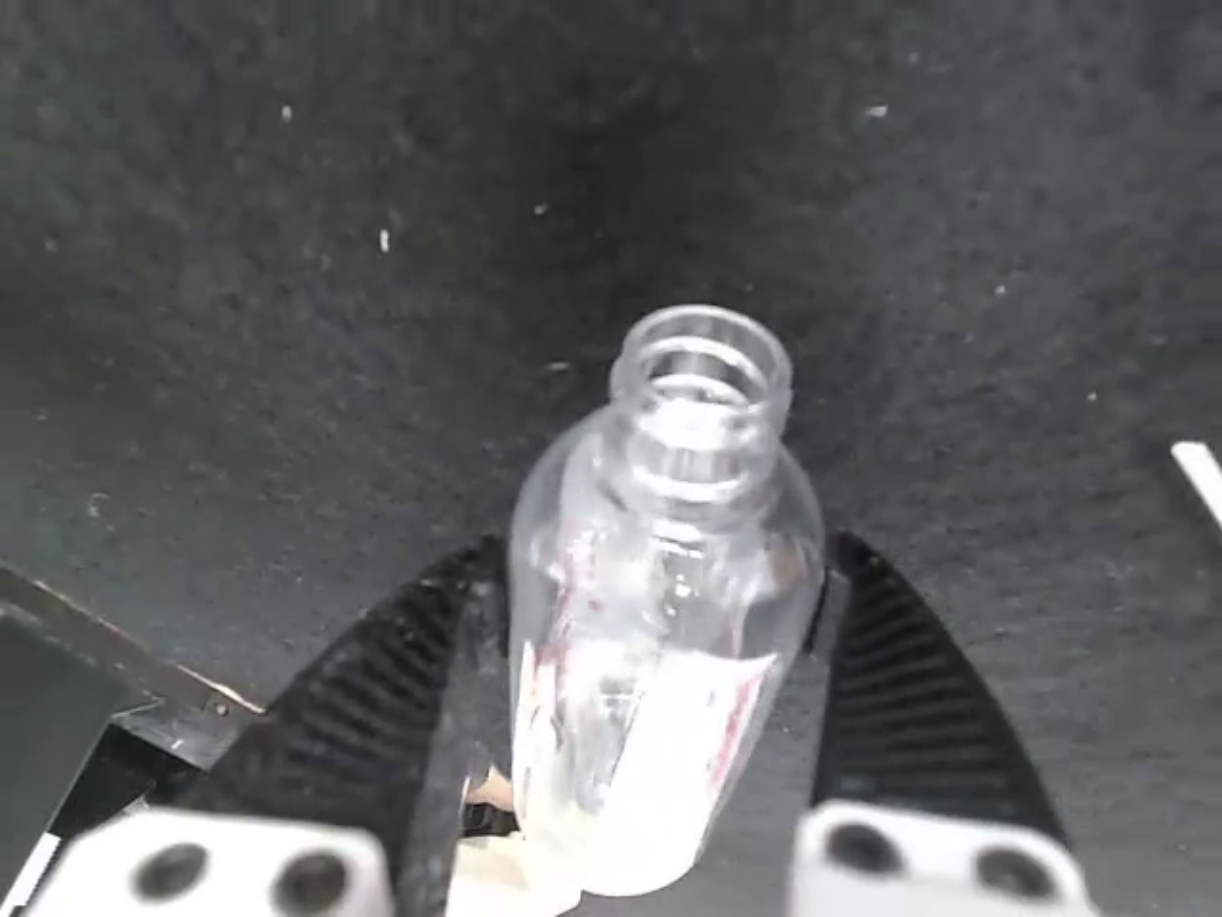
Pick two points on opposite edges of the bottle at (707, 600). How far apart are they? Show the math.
Real span ~ 4.1 cm
Edge pixels: (512, 600), (816, 600)
Span in the image = 816 - 512 = 304 px
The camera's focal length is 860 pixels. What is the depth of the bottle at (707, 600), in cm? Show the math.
Depth = focal length * real span / span in the image = 860 * 4.1 / 304 = 11.6 cm
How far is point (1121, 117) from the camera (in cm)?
8.8
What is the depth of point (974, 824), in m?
0.081
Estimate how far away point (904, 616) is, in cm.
11.1
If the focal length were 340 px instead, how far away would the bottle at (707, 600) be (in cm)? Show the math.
Depth = focal length * real span / span in the image = 340 * 4.1 / 304 = 4.6 cm
